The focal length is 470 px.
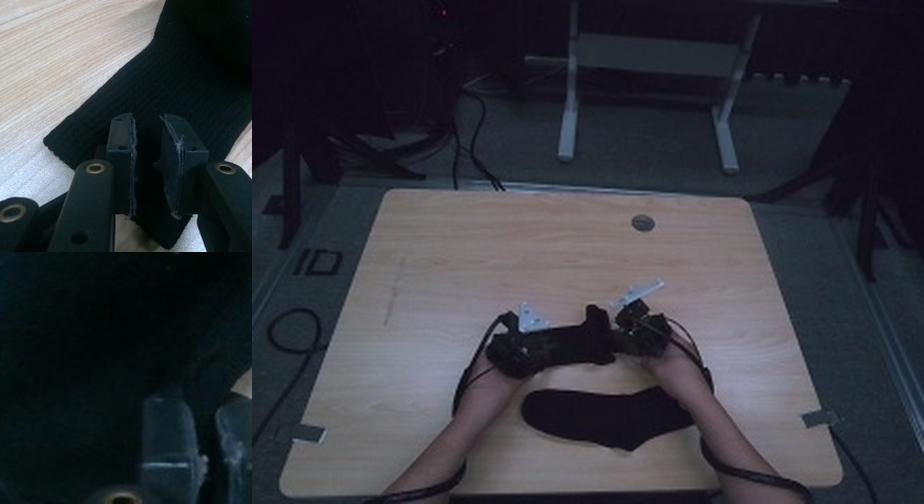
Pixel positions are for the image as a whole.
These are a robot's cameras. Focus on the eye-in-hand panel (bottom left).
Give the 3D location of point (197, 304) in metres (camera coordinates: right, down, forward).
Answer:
(0.016, -0.016, 0.102)

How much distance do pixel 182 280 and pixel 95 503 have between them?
50mm

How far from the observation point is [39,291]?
0.274 feet

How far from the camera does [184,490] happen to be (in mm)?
73

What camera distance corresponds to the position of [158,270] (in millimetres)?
92

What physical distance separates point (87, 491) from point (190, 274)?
0.162ft

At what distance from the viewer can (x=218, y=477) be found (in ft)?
0.268

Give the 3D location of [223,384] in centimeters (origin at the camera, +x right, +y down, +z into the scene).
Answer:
(2.0, 0.1, 9.7)

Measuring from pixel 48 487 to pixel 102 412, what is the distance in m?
0.019

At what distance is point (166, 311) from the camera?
99mm

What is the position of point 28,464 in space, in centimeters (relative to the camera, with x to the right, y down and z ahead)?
(-1.9, 1.7, 9.3)

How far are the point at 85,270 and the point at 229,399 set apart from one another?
4.0cm

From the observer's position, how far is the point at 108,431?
3.80 inches

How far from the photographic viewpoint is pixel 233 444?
78 mm

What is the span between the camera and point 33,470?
9.3 centimetres

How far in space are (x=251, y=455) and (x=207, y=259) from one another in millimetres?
44

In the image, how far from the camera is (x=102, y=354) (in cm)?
9.6

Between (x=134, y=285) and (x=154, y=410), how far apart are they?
0.079 ft
